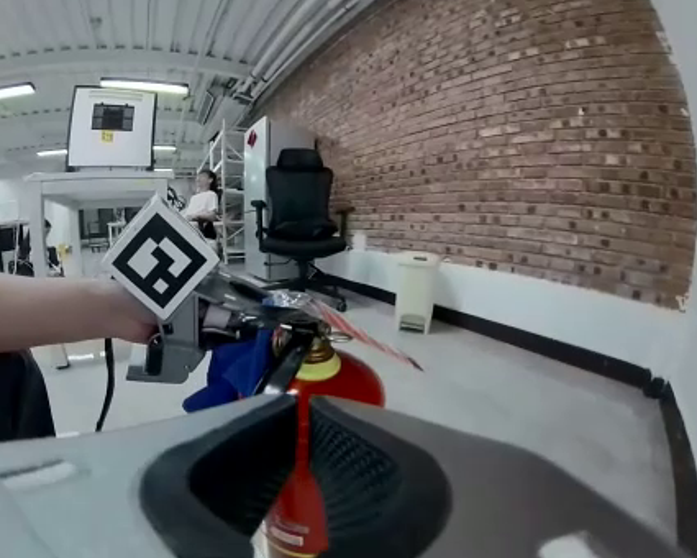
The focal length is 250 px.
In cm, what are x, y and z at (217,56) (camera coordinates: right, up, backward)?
(-160.4, 297.7, -229.1)

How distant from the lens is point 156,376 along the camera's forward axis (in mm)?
178

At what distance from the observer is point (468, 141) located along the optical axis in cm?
126.9

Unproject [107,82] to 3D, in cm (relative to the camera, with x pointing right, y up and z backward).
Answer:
(-283.3, 246.7, -164.2)

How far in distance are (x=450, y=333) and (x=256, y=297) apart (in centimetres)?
127.4

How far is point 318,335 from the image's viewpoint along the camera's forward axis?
0.183 metres

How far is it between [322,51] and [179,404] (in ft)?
10.256

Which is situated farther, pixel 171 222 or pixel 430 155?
pixel 430 155

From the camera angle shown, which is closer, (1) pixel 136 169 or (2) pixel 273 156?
(1) pixel 136 169

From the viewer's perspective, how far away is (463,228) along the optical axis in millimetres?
1388

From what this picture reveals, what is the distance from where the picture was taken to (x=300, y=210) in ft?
5.782

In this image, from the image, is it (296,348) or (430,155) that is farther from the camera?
(430,155)

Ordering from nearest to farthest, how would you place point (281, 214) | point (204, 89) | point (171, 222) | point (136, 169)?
point (171, 222) → point (136, 169) → point (281, 214) → point (204, 89)

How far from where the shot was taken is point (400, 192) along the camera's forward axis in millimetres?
1678

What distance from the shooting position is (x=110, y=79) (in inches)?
65.05

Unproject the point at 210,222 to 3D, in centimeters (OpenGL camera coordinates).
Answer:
(-153.1, 64.4, -245.8)

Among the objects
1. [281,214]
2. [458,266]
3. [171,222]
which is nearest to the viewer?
[171,222]

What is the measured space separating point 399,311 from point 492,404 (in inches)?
26.06

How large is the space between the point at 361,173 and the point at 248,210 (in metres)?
1.163

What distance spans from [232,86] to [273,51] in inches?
57.24

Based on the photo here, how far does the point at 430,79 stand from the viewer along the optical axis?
52.52 inches

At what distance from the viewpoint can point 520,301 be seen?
3.818ft

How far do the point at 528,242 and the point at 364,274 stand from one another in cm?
116.3
